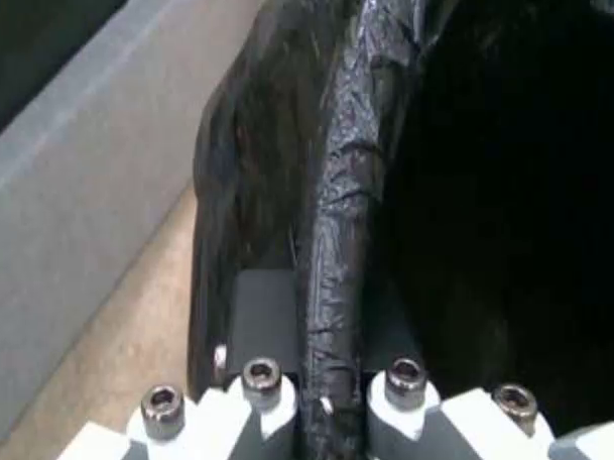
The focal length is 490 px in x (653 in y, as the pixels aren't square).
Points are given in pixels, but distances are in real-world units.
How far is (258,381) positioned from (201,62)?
56.2 centimetres

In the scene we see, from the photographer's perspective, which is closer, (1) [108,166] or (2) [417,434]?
(2) [417,434]

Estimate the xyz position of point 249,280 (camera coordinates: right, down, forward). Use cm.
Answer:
(-1.4, 0.9, 11.6)

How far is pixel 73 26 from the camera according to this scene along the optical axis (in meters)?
0.428

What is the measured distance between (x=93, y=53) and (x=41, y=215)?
12.6 cm

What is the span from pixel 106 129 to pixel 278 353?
40.6cm

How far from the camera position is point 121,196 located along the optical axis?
48.9 centimetres

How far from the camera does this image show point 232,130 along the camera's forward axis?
0.160 m

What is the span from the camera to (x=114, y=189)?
47.7cm

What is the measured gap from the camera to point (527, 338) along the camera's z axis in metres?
0.237

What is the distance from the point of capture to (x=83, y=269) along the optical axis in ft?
1.497

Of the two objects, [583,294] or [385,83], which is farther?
[583,294]

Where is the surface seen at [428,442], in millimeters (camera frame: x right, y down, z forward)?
(21, 27, 85)

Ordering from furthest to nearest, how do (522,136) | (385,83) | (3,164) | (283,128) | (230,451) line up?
(3,164) → (522,136) → (283,128) → (385,83) → (230,451)

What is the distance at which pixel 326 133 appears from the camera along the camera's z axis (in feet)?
0.333

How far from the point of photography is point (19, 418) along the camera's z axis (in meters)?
0.418

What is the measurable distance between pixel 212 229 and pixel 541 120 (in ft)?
0.431

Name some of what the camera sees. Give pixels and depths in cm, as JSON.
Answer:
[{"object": "crinkly black bag", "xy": [340, 216], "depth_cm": 9.8}]
